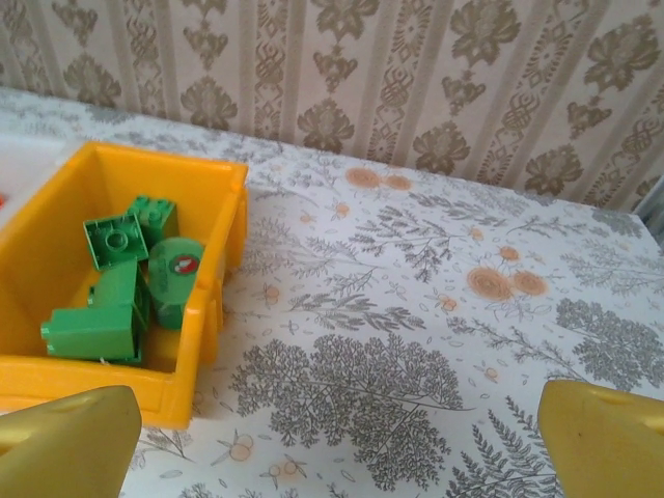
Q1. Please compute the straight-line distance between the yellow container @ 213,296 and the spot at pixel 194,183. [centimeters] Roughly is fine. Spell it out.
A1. Twelve centimetres.

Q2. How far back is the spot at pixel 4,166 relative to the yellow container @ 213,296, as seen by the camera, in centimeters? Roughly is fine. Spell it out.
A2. Seven centimetres.

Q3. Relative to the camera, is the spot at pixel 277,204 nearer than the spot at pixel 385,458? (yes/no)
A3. No.

